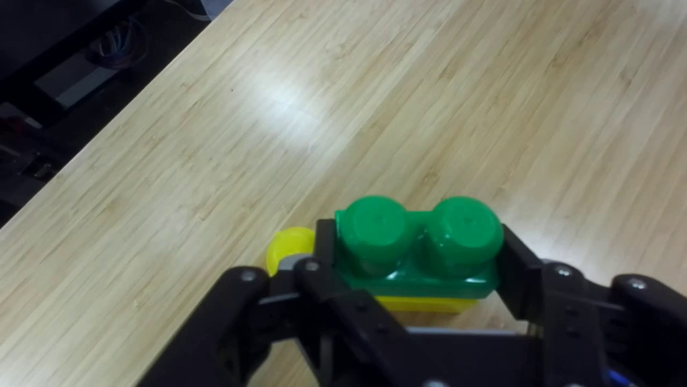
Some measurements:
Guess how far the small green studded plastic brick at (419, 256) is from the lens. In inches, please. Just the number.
5.7
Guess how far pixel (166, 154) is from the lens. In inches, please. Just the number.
10.3
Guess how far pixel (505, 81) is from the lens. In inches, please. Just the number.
10.2
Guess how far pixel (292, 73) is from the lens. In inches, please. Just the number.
10.9
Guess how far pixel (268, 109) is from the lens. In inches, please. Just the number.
10.5
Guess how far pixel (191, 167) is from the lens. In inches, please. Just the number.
10.1
